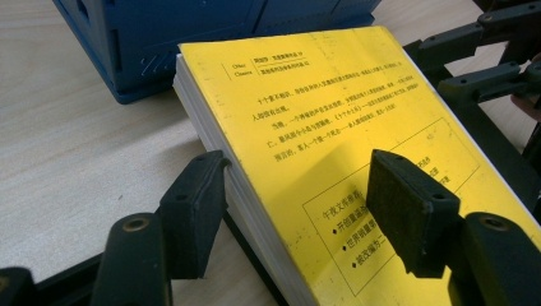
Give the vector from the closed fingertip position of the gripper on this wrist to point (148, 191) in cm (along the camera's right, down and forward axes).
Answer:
(-6.9, 1.1, 2.0)

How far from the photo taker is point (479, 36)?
0.182 m

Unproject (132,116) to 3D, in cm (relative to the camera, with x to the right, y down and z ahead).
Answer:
(-7.3, -1.9, 14.5)

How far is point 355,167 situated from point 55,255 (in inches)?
4.86

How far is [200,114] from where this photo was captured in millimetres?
95

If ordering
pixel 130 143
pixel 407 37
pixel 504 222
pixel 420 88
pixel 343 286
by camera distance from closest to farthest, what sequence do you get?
pixel 504 222, pixel 343 286, pixel 130 143, pixel 420 88, pixel 407 37

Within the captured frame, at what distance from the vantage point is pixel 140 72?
138 mm

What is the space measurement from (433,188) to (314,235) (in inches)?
1.42

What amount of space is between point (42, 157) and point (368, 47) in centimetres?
17.4

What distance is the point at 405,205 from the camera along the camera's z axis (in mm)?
75

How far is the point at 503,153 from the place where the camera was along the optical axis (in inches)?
8.00

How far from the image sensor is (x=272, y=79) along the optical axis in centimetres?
10.2

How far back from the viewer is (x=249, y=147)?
0.291 feet

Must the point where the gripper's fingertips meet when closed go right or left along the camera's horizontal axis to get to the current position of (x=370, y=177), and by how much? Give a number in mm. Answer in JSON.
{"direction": "right", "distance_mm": 25}

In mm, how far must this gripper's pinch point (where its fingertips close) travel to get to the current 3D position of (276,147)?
24

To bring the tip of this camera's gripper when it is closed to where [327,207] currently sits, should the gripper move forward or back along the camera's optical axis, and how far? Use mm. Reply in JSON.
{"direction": "back", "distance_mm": 22}

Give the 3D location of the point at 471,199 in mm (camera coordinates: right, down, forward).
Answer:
(98, 23, 134)

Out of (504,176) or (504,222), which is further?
(504,176)

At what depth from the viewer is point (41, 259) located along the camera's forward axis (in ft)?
0.354

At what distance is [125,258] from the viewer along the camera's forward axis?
5.5cm

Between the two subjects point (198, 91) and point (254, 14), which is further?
point (254, 14)

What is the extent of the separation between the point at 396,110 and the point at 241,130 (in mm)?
96

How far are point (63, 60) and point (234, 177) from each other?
0.123 meters

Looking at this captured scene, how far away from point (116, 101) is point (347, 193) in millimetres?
125

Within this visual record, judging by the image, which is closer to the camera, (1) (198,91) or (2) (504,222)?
(2) (504,222)

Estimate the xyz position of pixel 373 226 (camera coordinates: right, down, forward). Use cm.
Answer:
(3.5, 2.5, 9.6)

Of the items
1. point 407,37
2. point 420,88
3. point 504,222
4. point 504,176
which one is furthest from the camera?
point 407,37
